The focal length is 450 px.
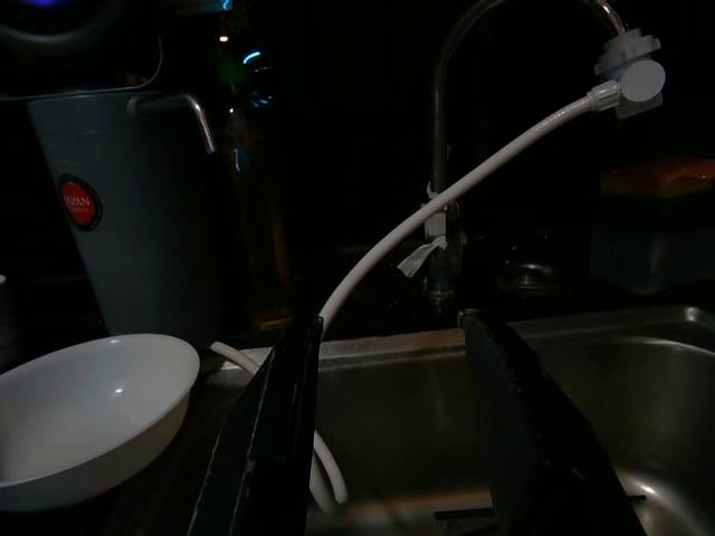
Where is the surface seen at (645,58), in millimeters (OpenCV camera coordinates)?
(224, -151, 356)

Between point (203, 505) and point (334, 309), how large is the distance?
308 mm

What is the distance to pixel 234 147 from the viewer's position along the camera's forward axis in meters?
0.454

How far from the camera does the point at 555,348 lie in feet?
1.614

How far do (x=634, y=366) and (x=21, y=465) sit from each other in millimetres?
561

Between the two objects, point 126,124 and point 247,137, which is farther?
point 247,137

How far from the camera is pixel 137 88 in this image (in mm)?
390

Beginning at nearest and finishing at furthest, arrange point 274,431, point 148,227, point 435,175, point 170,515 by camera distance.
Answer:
point 274,431 < point 170,515 < point 148,227 < point 435,175

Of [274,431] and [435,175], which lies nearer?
[274,431]

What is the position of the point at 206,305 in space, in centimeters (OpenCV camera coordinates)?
(-15.5, 5.2, 47.8)

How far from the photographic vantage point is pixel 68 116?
1.262ft

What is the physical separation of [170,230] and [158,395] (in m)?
0.154

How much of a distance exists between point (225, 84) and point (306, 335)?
42.0 centimetres

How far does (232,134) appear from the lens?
45.2cm

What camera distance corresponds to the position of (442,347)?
1.624 ft

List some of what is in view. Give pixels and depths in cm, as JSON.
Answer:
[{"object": "bowl", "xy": [79, 414], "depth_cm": 36.3}]

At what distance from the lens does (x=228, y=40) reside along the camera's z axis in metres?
0.475

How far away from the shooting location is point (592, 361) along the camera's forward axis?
19.53 inches
